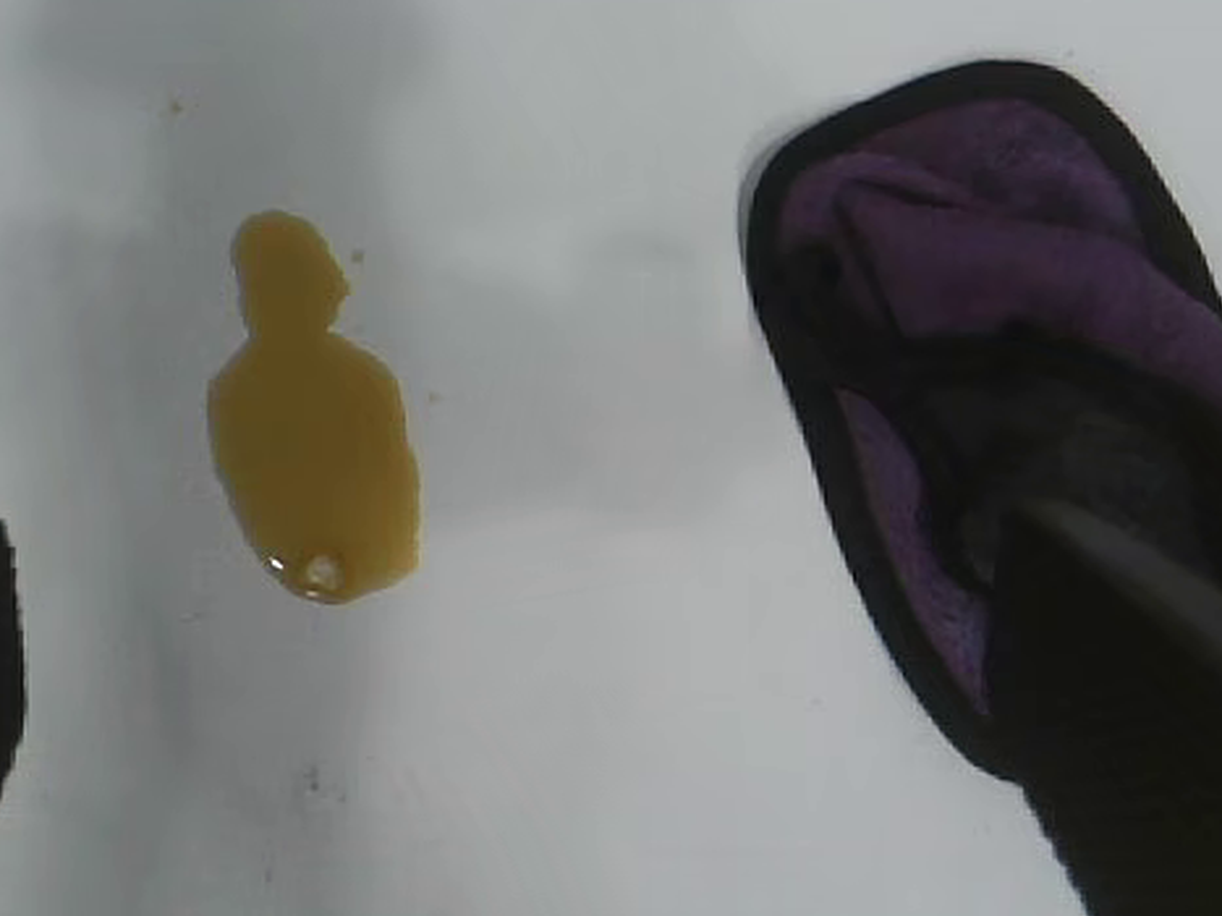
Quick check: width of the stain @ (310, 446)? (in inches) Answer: Close to 1.7 inches.
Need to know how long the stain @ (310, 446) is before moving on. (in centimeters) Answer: Around 8.7 centimeters long.
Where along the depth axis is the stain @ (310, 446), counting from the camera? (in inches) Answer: 11.4 inches or so.
